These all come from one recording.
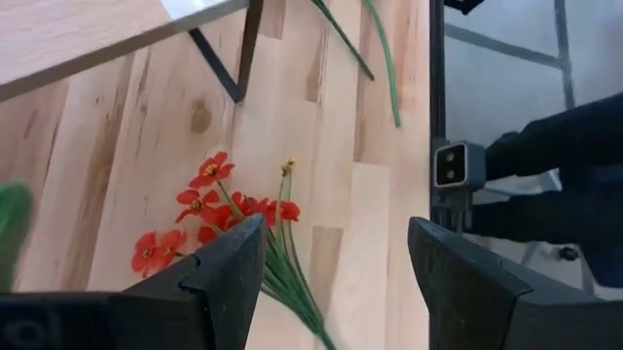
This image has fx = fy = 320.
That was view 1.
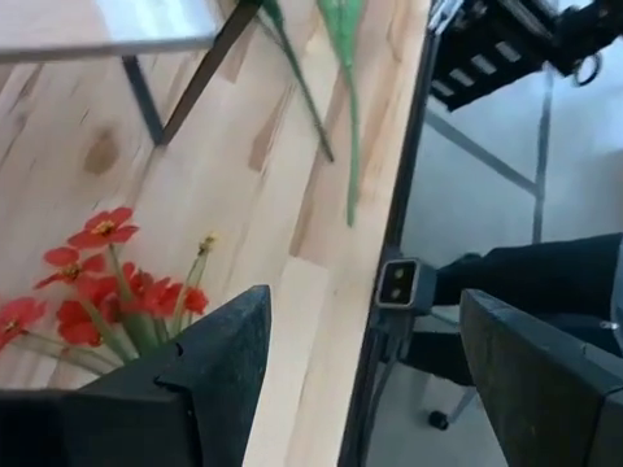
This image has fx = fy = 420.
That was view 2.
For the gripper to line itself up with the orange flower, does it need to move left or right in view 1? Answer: left
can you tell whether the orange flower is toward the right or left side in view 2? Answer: left
